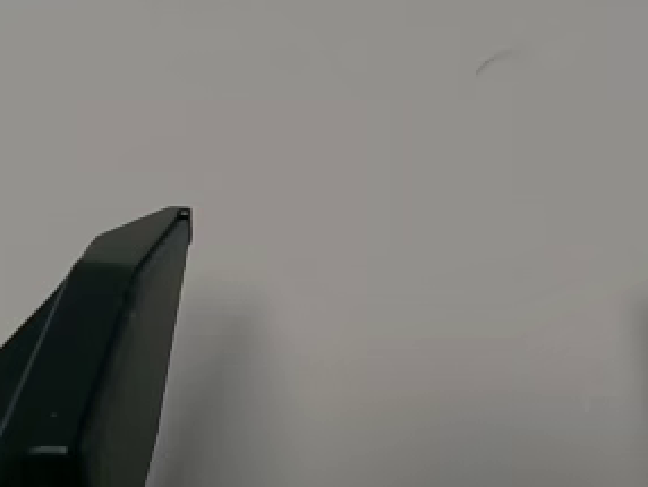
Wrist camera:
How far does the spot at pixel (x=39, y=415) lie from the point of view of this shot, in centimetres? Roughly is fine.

8

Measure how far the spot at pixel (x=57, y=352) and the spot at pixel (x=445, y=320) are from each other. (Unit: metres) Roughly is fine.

0.09

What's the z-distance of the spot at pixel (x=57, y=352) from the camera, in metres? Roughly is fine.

0.09

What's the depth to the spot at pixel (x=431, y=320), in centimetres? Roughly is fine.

16

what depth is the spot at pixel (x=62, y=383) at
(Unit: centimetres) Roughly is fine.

9

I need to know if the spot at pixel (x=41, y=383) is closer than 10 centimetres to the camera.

yes

